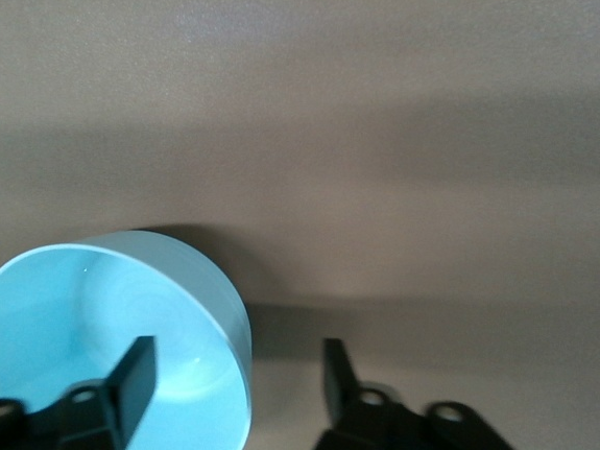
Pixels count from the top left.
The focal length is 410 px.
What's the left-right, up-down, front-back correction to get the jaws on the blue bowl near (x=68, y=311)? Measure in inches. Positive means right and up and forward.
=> [-3.4, +0.2, +1.4]
